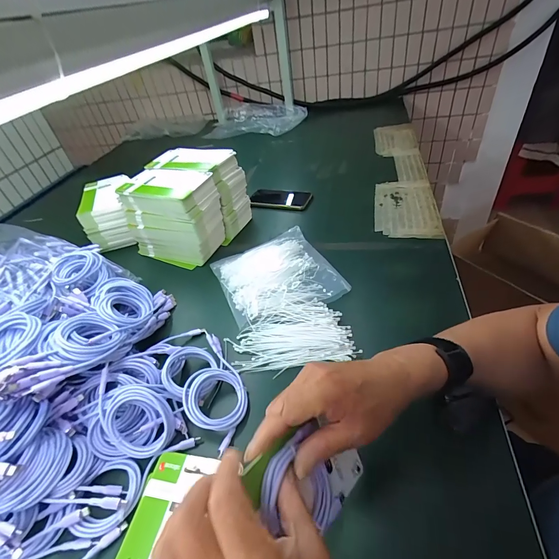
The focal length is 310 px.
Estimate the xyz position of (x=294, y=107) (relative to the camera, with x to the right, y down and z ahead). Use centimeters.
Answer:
(6.0, -67.7, 123.1)

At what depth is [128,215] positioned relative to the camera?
0.668 m

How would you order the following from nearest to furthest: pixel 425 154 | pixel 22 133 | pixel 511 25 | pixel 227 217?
pixel 227 217 → pixel 511 25 → pixel 425 154 → pixel 22 133

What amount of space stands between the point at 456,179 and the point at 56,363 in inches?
62.73

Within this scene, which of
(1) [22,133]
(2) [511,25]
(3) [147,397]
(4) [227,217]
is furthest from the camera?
(1) [22,133]

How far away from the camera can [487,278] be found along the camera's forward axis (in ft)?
2.915

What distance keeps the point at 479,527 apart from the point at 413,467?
0.083 metres

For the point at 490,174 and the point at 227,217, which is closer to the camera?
the point at 227,217

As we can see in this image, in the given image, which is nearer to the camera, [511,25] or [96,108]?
[511,25]

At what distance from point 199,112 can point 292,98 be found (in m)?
0.514

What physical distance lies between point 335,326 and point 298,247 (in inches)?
8.14

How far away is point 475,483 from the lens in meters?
0.380

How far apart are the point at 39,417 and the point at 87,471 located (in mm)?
85

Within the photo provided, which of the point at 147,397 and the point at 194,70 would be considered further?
the point at 194,70

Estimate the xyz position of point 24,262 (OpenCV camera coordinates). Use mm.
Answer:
(-457, -31, 560)

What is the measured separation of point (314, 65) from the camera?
1.253 meters

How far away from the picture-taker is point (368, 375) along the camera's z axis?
27.6 cm

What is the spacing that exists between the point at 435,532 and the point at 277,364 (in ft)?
0.879

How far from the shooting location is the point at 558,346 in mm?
324

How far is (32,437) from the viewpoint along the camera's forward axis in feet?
1.169

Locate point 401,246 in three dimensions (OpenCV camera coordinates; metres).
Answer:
(0.237, -0.065, 0.605)

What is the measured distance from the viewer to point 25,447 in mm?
346

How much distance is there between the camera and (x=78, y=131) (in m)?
1.660
